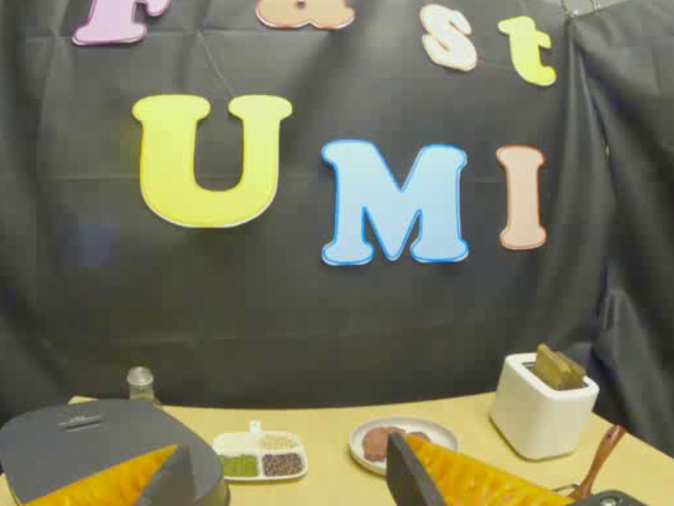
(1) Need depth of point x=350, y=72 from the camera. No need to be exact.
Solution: 96 centimeters
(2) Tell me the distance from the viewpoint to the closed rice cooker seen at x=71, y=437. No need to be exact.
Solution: 38 centimeters
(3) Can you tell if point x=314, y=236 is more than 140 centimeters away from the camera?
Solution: no
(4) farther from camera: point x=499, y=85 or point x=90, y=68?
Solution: point x=499, y=85
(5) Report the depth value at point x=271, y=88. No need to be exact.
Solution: 92 centimeters
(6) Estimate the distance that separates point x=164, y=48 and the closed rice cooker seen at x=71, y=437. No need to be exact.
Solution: 96 centimeters
